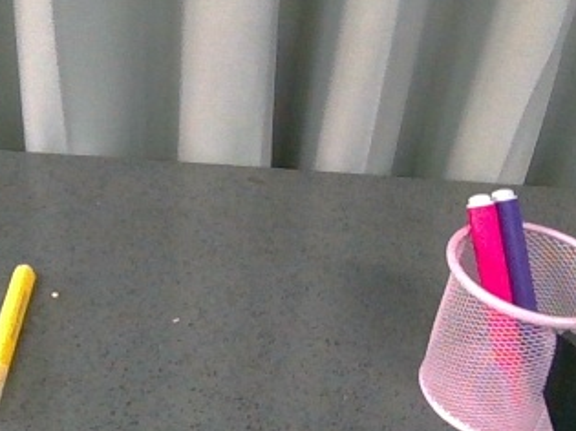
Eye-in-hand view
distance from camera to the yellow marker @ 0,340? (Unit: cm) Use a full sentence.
The yellow marker @ 0,340 sits 42.7 centimeters from the camera.
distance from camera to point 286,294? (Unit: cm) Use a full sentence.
Point 286,294 sits 52.2 centimeters from the camera.
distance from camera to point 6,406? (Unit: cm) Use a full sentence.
Point 6,406 sits 39.7 centimeters from the camera.
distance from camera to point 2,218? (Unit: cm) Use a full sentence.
Point 2,218 sits 56.6 centimeters from the camera.
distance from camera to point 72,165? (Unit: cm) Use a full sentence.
Point 72,165 sits 65.6 centimeters from the camera.
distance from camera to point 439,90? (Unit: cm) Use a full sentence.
Point 439,90 sits 69.3 centimeters from the camera.
